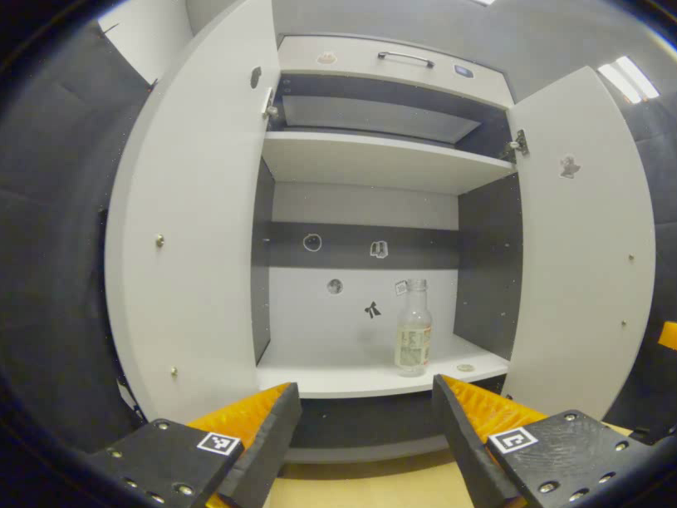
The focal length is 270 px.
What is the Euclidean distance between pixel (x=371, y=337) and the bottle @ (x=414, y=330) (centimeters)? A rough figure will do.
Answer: Approximately 25 centimetres.
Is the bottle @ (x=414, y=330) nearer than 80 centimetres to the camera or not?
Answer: Yes.
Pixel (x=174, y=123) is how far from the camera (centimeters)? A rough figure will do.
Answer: Approximately 12 centimetres.
